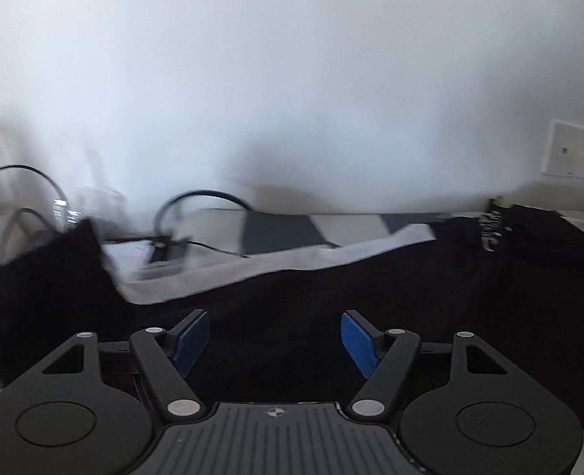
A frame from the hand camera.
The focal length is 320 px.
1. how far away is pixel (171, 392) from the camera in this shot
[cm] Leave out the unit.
6.3
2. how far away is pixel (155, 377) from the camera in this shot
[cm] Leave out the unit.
6.8
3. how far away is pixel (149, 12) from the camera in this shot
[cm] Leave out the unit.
26.6
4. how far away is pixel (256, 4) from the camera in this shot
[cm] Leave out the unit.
27.4
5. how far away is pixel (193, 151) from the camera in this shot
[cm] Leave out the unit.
37.3
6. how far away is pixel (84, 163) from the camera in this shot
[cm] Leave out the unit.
36.8
